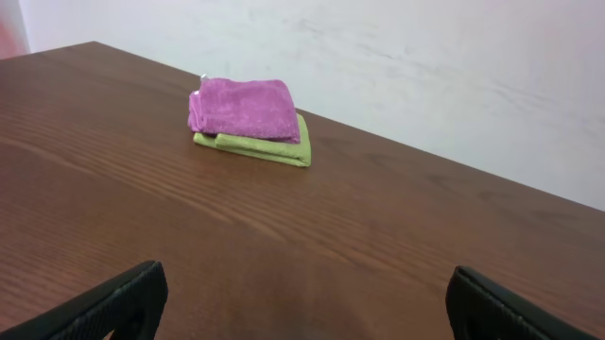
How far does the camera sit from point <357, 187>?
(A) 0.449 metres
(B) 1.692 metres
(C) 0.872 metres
A
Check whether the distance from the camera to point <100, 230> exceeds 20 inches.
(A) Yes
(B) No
B
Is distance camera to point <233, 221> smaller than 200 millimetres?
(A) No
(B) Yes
A
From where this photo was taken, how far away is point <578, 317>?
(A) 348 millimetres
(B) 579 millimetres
A
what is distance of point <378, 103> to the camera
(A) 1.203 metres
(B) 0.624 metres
B
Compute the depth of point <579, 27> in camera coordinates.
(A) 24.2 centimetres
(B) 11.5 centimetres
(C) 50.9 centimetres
C
